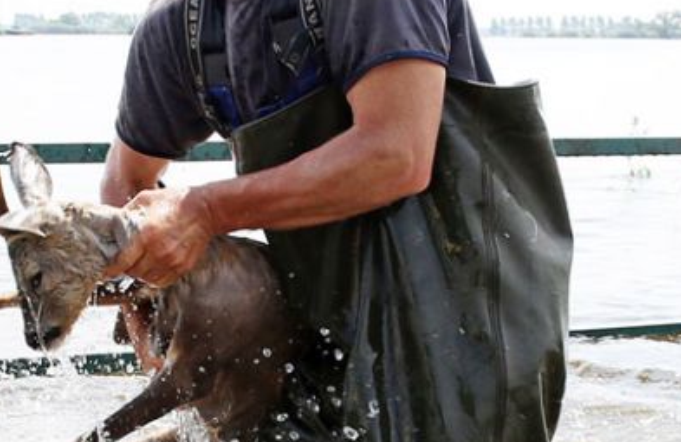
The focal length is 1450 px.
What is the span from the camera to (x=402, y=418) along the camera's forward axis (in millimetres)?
3204

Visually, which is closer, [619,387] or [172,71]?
[172,71]

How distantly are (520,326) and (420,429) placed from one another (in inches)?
12.4

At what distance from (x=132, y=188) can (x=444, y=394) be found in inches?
46.8

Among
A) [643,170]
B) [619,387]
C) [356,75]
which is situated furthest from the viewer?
[643,170]

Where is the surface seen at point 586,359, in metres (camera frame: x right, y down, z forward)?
(1.09, 0.62, 6.59)

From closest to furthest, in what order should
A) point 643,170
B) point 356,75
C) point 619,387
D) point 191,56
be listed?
point 356,75 < point 191,56 < point 619,387 < point 643,170

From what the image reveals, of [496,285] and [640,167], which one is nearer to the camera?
[496,285]

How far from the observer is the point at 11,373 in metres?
6.02

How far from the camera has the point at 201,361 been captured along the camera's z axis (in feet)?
10.8

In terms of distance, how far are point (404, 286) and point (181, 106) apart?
3.05 feet

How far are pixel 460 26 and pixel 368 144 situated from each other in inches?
16.0

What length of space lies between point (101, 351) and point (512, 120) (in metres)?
3.20

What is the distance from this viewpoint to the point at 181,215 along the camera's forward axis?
3023 mm

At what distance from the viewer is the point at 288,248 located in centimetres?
334

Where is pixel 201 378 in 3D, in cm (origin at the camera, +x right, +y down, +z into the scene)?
(-32, 36, 332)

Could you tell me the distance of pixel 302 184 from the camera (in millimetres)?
2988

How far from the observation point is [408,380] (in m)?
3.20

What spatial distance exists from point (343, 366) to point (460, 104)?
66 centimetres

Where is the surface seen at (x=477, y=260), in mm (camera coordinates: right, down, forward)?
(295, 87, 3191)

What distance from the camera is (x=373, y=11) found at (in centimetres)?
294

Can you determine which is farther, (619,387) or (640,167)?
(640,167)

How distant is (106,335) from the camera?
6.02 m
